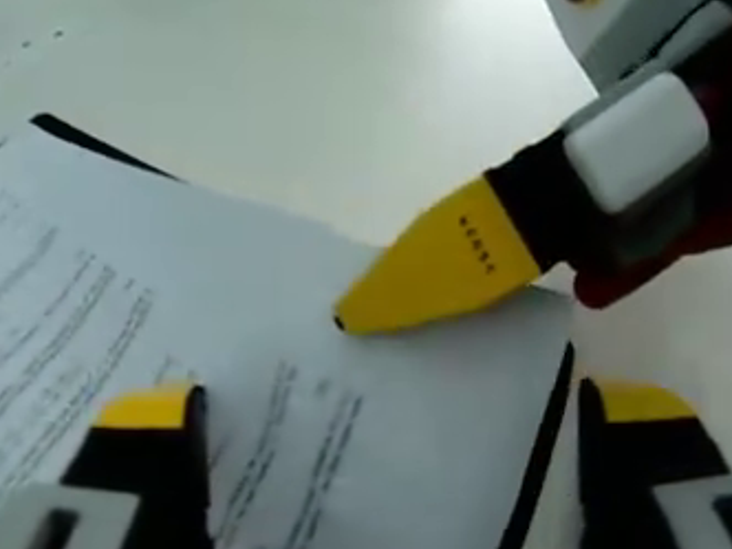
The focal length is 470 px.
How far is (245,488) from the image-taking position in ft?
0.399

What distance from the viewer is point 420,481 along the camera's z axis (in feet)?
0.410

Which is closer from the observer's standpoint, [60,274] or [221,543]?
[221,543]

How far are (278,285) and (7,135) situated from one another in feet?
0.701

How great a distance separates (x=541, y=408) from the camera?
5.50 inches

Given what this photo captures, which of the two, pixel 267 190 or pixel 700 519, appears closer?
pixel 700 519

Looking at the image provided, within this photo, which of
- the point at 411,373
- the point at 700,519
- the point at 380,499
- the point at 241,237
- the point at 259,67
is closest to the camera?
the point at 700,519

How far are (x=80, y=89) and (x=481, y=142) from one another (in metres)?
0.260

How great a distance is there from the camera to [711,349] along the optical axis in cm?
16.0

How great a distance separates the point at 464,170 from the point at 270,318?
121mm

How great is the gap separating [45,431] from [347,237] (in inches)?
5.39

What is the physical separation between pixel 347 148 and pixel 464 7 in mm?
230

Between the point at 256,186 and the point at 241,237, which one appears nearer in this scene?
the point at 241,237

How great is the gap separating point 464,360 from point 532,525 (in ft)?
0.201

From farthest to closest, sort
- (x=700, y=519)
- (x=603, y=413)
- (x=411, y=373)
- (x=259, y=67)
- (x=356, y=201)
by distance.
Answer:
(x=259, y=67) > (x=356, y=201) > (x=411, y=373) > (x=603, y=413) > (x=700, y=519)

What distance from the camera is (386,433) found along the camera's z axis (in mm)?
134

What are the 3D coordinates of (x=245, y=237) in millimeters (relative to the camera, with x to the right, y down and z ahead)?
(-47, -14, 178)

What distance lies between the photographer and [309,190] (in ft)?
0.674

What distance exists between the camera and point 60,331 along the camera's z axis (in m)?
0.145

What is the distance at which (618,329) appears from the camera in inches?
6.59

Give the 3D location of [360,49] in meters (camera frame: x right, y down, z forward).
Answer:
(-0.005, -0.151, 0.289)

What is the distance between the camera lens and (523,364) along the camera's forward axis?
0.488 ft

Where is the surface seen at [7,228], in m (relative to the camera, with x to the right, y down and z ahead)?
(-0.169, -0.011, 0.171)
